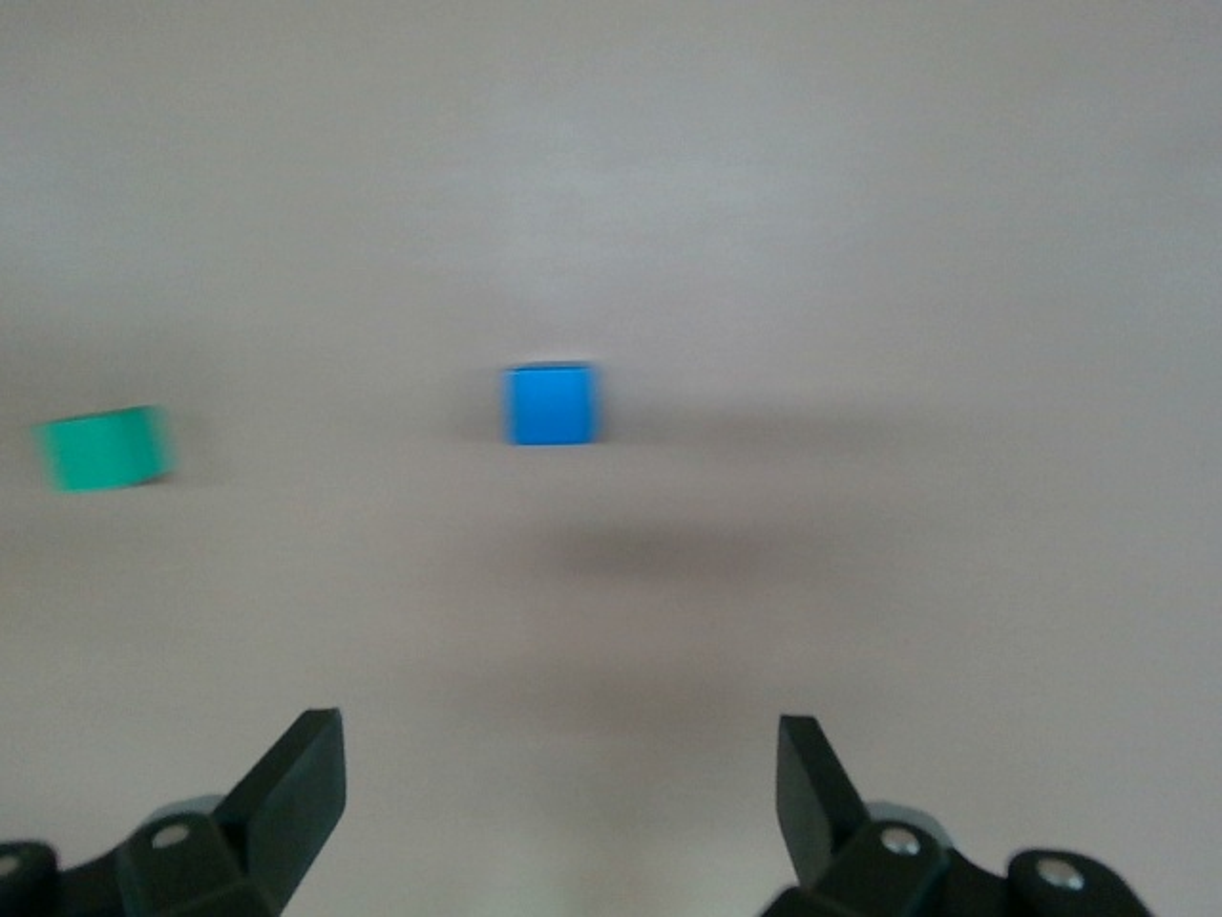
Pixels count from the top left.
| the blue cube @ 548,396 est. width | 5.8 centimetres |
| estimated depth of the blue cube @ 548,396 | 46.9 centimetres |
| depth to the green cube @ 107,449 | 49.6 centimetres |
